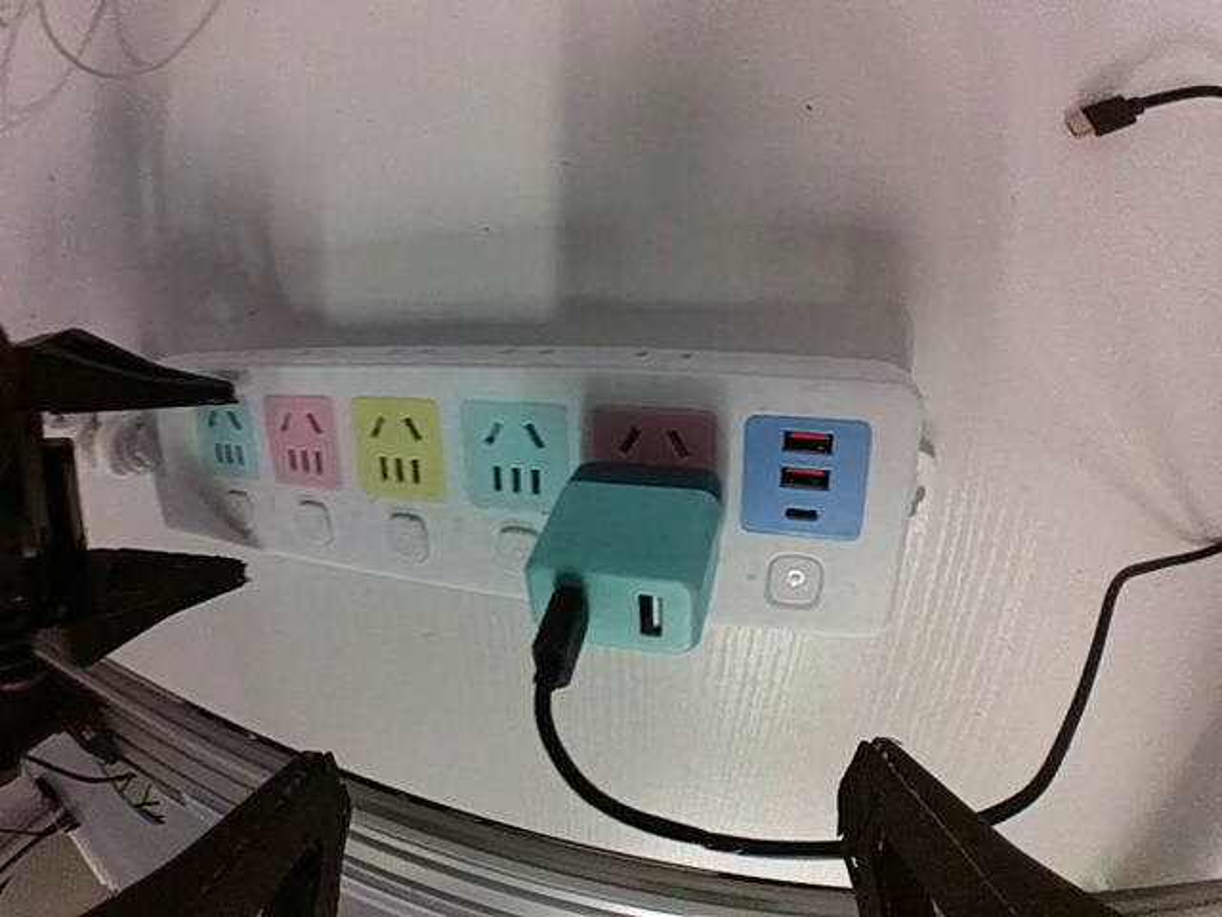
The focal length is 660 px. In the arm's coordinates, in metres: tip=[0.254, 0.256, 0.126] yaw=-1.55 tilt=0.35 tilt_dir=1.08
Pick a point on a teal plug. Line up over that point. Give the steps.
Teal plug: pixel (631, 535)
Spot straight below the gripper: (665, 627)
Error right in the image: about -0.011 m
Error up in the image: about 0.018 m
Image right, in the arm's axes = (cos(yaw), sin(yaw)) = (cos(-1.55), sin(-1.55)) = (0.021, -1.000)
Image up, in the arm's axes = (-sin(yaw), cos(yaw)) = (1.000, 0.021)
Move = error right * image right + error up * image up = -0.011 * (0.021, -1.000) + 0.018 * (1.000, 0.021) = (0.018, 0.011) m
New position = tip + move = (0.254, 0.256) + (0.018, 0.011) = (0.272, 0.267) m
Length of the move = sqrt(0.018^2 + 0.011^2) = 0.021 m
Lined up to begin with (within 0.02 m)? 0.021 >= 0.02, so no
